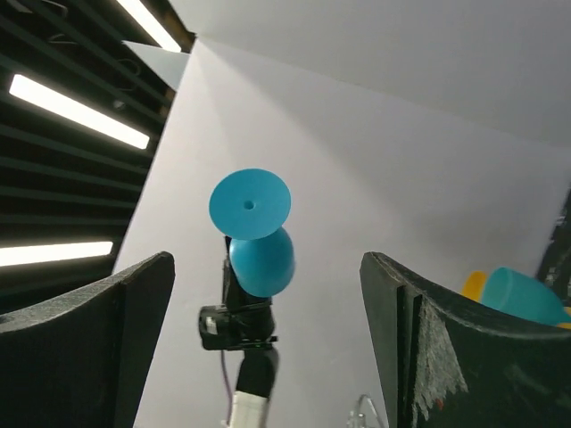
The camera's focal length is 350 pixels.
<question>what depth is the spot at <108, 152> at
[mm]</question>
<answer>2488</answer>
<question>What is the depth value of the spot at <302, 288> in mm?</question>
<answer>852</answer>
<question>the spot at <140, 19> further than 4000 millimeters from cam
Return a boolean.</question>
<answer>false</answer>
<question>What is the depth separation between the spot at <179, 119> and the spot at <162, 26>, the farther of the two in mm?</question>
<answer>1595</answer>
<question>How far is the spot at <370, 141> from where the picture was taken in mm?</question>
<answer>830</answer>
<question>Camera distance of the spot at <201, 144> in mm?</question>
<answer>902</answer>
